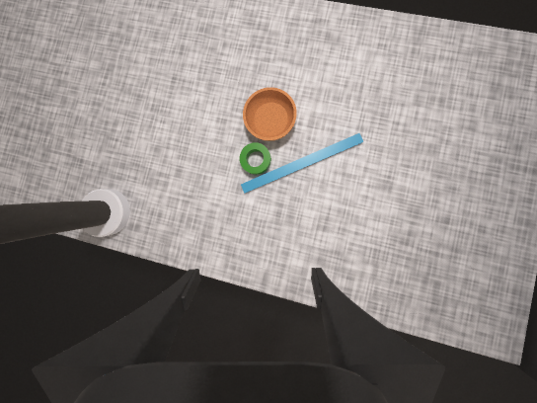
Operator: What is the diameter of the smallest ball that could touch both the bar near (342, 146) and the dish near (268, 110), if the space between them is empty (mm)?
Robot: 47
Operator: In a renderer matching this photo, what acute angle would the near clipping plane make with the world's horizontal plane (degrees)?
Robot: 7
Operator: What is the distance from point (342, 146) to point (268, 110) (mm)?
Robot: 153
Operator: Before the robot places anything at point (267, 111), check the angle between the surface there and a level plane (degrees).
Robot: 0
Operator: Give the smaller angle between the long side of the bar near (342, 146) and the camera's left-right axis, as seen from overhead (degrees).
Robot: 23
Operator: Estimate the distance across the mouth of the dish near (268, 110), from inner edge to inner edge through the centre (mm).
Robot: 86
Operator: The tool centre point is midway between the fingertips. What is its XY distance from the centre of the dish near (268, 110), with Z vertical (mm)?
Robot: 188
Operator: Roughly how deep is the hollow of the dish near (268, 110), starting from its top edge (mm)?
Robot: 25
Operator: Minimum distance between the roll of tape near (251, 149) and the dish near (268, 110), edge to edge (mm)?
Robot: 7
